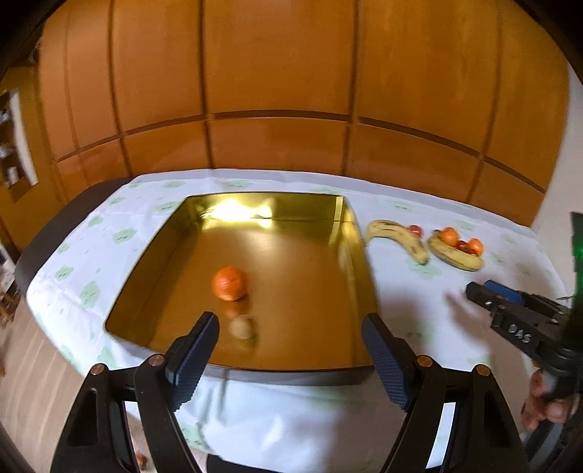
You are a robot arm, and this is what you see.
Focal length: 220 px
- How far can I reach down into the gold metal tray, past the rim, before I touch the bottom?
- 5.3cm
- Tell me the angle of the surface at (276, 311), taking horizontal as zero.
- 1°
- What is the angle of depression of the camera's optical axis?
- 39°
